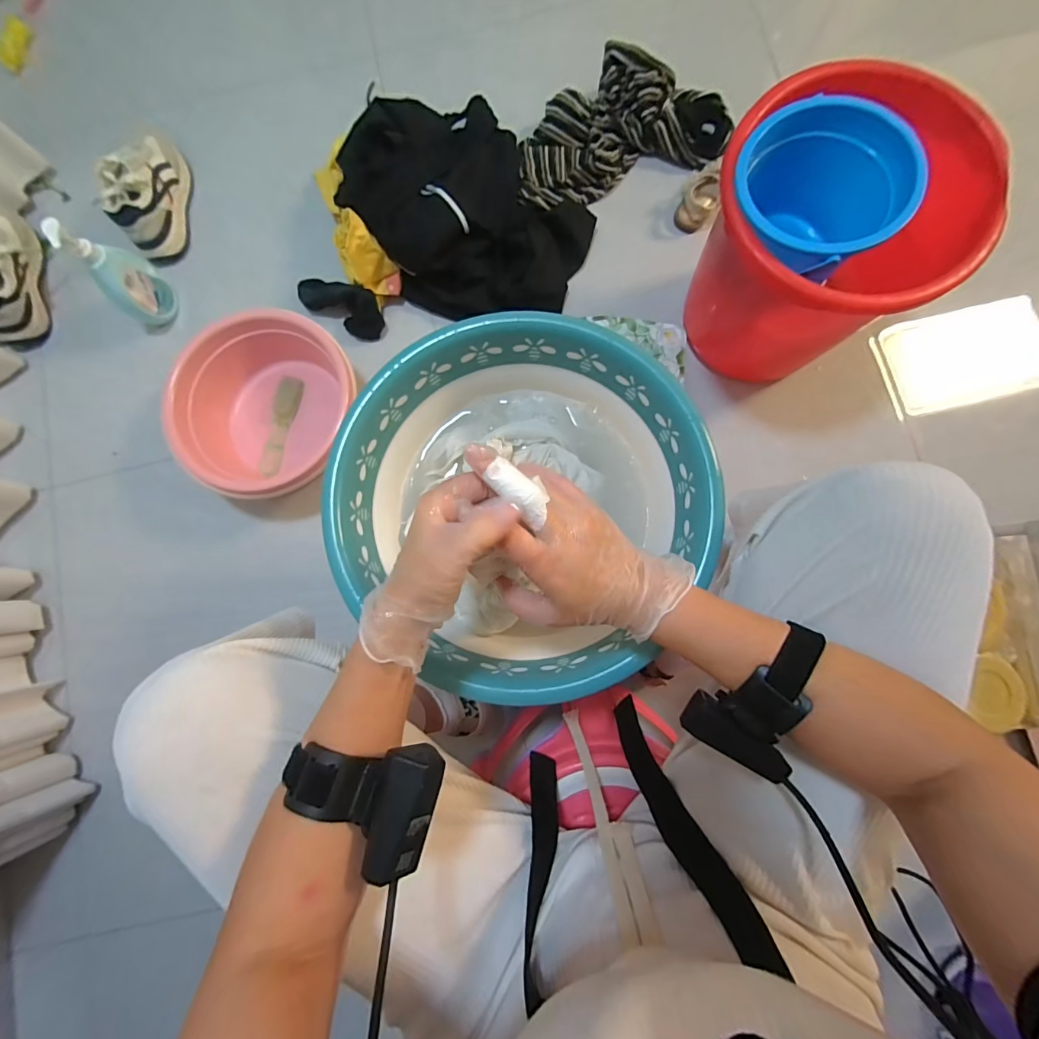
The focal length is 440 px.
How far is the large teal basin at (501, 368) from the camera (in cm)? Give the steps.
Edges: (322, 510), (725, 510)
True size across the line of sight ~ 42.6 cm
Size in pixels = 725 - 322 = 403 px
Depth = focal length * true size / size in pixels = 440 * 42.6 / 403 = 46.5 cm
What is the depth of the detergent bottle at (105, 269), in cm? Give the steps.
Edges: (47, 217), (170, 325)
True size across the line of sight ~ 29.6 cm
Size in pixels = sqrt((170 - 47)**2 + (325 - 217)**2) = 164 px
Depth = focal length * true size / size in pixels = 440 * 29.6 / 164 = 79.4 cm
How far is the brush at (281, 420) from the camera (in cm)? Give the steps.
Edges: (294, 376), (262, 476)
True size across the line of sight ~ 19.1 cm
Size in pixels = sqrt((294 - 262)**2 + (476 - 376)**2) = 105 px
Depth = focal length * true size / size in pixels = 440 * 19.1 / 105 = 80.0 cm
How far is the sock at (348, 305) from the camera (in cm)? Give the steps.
Edges: (300, 281), (384, 329)
True size across the line of sight ~ 18.8 cm
Size in pixels = sqrt((384 - 300)**2 + (329 - 281)**2) = 97 px
Depth = focal length * true size / size in pixels = 440 * 18.8 / 97 = 85.3 cm
